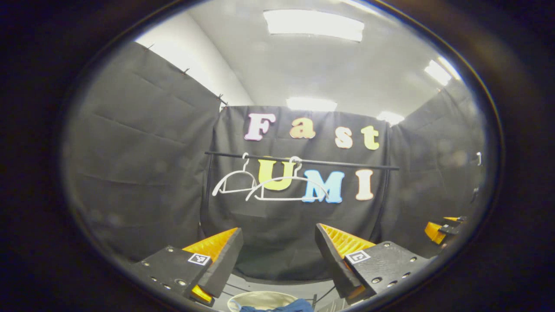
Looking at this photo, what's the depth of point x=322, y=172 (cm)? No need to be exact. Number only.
107
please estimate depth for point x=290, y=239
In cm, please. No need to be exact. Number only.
92
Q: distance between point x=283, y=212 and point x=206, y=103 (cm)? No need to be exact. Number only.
142
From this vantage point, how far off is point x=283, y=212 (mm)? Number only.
987
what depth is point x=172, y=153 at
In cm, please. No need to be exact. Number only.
88
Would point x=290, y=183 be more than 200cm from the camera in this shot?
nope
